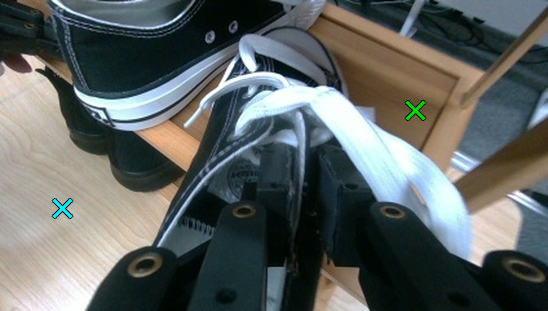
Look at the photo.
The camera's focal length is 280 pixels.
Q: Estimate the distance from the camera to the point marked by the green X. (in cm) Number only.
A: 22.1
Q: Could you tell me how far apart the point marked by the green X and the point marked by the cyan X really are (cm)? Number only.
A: 41.5
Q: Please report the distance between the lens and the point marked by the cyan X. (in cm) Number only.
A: 35.3
